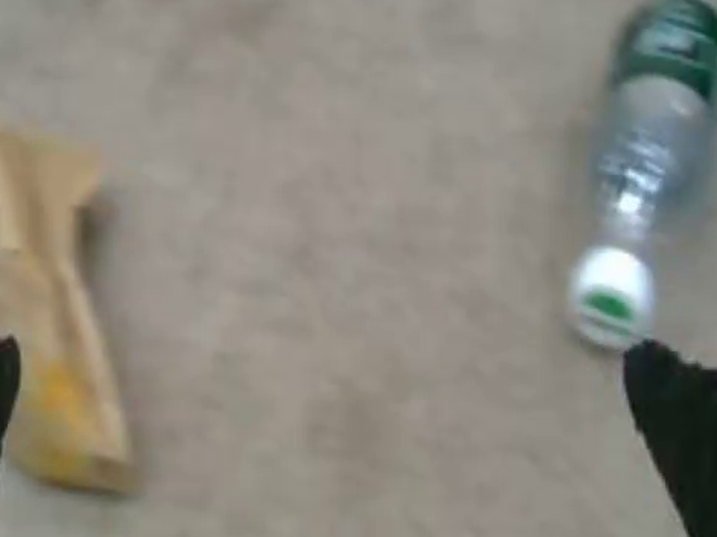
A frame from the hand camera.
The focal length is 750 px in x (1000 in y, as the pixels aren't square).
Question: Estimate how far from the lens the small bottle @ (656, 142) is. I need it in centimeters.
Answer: About 38.8 cm from the camera.

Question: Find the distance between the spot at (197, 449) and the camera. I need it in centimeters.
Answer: Its depth is about 34.3 cm.

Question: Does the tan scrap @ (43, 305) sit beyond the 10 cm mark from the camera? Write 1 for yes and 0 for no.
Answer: 1

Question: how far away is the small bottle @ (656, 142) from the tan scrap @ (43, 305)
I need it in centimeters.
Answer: Around 30.2 cm, point to point.

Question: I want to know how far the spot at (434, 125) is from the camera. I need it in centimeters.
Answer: Estimated at 48.6 cm.

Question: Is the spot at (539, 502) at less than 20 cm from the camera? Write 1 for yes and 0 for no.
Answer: 0

